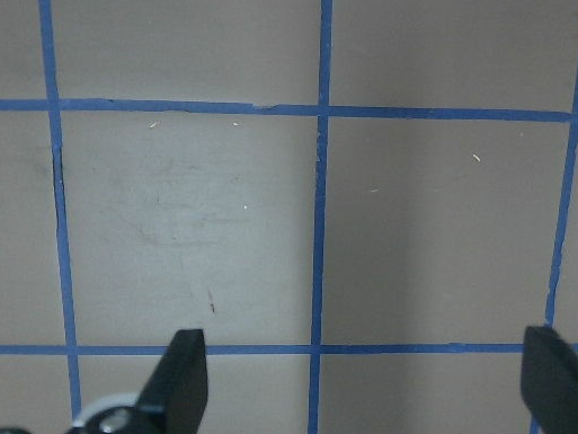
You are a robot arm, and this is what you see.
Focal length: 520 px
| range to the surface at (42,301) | 510mm |
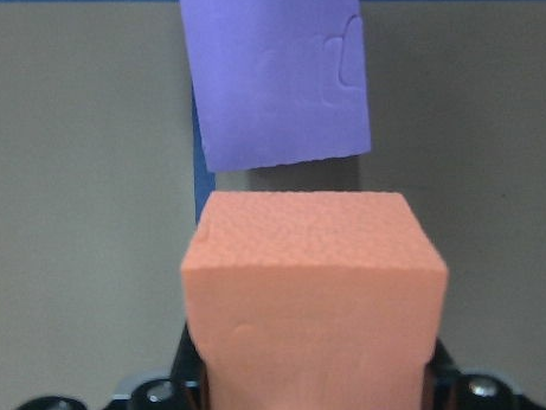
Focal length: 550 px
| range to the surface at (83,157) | 250mm |
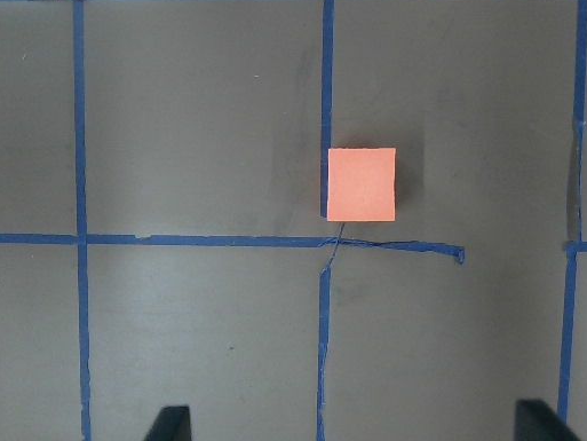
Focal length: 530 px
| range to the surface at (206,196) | 530mm |
